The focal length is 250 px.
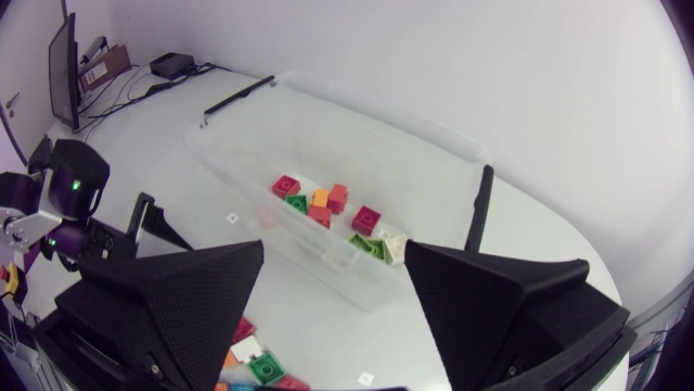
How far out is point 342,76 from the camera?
543mm

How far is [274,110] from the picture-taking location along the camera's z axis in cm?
31.6

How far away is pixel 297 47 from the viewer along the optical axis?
547 mm

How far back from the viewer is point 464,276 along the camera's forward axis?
0.201 feet

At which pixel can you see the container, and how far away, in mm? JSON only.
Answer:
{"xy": [324, 163], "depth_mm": 371}

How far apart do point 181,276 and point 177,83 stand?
880 mm

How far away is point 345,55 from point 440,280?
534 mm

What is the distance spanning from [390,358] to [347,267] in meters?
0.19

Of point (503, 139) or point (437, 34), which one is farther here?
point (503, 139)

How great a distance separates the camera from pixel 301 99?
327 millimetres

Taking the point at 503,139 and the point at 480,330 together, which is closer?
the point at 480,330

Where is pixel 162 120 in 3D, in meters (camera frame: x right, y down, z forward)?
(-0.474, -0.171, 0.531)

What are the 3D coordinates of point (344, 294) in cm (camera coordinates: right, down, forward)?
(0.9, 14.1, 29.0)

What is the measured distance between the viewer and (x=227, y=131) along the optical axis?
263 millimetres

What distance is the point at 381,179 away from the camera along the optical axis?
0.33 meters

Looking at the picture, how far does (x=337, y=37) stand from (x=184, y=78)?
569 millimetres

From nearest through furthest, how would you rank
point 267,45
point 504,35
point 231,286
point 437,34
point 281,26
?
point 231,286 < point 504,35 < point 437,34 < point 281,26 < point 267,45

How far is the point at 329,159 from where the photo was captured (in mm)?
361
